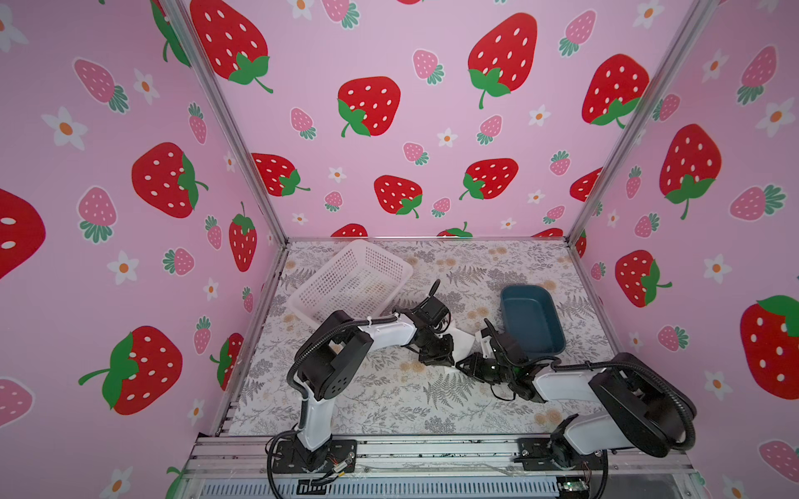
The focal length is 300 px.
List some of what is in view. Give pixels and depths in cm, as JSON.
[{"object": "dark teal plastic bin", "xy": [530, 314], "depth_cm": 101.0}, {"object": "aluminium frame rail", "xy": [338, 460], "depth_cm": 73.9}]
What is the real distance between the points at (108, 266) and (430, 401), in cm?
77.1
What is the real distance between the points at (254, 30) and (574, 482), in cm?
134.9
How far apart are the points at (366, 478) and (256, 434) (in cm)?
31.3
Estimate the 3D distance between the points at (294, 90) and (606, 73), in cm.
86.3
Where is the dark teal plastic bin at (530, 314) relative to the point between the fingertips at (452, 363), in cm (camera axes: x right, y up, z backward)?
27.6, 12.8, -11.6
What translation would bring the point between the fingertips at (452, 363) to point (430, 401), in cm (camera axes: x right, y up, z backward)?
-6.7, -9.0, 5.0
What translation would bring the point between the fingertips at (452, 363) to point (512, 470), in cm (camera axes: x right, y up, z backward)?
12.6, -20.9, 15.9
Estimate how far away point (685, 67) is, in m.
0.777
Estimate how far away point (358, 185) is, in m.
1.095
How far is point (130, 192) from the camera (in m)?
0.606
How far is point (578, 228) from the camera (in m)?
1.221
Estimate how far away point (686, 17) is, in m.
0.731
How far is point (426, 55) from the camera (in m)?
0.792
